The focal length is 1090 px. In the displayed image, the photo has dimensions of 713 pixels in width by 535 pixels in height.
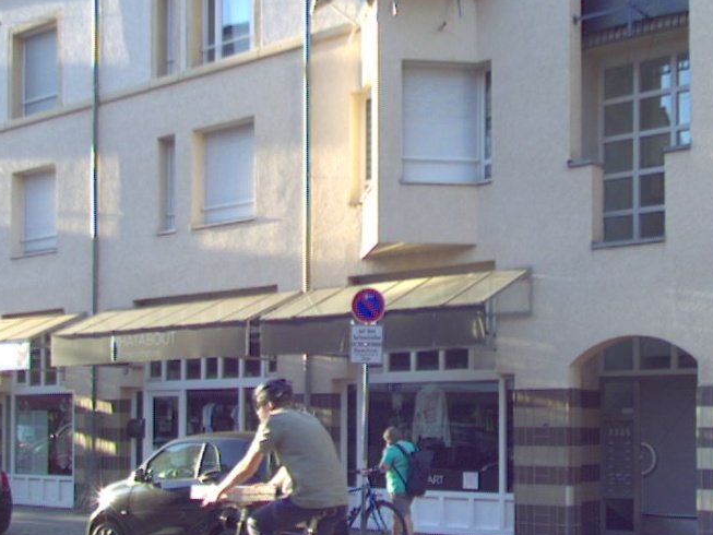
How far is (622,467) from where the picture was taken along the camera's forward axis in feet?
49.0

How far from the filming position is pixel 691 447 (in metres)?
14.4

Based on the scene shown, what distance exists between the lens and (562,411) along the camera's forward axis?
1402 cm

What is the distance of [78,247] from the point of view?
67.4 feet

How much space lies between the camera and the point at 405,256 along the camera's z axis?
15.9m

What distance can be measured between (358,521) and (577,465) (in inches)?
325

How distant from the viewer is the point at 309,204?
17.0 metres

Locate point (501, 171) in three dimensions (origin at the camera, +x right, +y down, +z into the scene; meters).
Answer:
(1.97, -1.23, 15.04)

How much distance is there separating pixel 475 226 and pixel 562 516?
13.2 ft

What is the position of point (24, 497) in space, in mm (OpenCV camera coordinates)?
(-6548, 4414, 21209)

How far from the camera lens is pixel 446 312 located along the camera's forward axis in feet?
45.1

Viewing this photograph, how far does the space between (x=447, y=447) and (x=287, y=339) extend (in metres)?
2.75

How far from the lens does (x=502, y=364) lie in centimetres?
1467

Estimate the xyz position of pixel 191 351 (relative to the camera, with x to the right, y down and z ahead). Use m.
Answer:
(-2.49, 1.24, 16.49)

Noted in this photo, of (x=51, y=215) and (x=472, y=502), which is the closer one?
(x=472, y=502)

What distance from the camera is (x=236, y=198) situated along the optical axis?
18455 mm

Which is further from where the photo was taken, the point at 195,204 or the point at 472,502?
the point at 195,204

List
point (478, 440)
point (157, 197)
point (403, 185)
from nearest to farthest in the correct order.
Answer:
point (403, 185), point (157, 197), point (478, 440)

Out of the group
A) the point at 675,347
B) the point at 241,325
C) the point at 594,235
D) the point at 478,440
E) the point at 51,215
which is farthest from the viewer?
the point at 478,440

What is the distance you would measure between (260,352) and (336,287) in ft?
6.25

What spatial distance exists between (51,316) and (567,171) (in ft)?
36.3

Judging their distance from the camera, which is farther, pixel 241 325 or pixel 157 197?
pixel 157 197

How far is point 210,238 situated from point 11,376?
6204mm
